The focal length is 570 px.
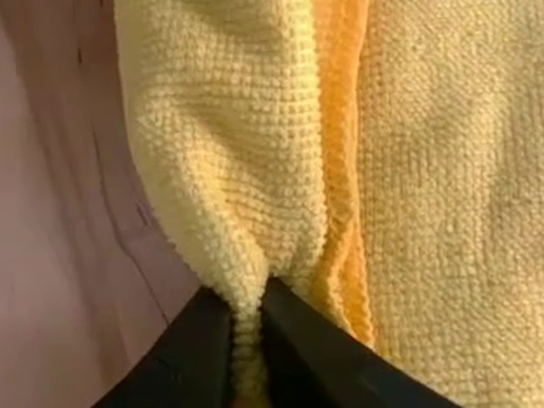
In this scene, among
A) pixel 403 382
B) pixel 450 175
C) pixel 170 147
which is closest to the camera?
pixel 403 382

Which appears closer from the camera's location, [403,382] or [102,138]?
[403,382]

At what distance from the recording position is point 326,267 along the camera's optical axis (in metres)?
0.108

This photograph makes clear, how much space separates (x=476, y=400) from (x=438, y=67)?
0.069 m

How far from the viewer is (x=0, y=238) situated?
0.099m

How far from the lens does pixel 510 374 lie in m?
0.116

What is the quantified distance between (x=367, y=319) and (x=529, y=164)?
4.8 centimetres

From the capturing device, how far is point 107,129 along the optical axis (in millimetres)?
105

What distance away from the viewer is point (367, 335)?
112 millimetres

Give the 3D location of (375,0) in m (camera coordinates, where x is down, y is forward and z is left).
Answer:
(-0.045, 0.130, -0.022)

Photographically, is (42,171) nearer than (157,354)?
No

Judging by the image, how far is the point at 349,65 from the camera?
12.2 cm

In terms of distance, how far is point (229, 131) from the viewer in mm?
100

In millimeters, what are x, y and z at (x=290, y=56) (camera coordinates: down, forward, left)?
(-25, 100, -3)

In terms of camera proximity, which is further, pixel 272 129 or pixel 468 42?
pixel 468 42

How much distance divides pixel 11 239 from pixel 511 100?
10.7cm

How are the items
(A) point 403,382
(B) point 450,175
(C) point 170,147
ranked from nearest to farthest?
1. (A) point 403,382
2. (C) point 170,147
3. (B) point 450,175

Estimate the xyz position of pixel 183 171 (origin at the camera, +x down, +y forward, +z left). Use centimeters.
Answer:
(-0.6, 9.6, 1.5)

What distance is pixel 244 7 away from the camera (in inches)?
3.89

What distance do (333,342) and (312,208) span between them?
1.15 inches

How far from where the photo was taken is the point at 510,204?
0.406 ft

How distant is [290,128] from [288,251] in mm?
22
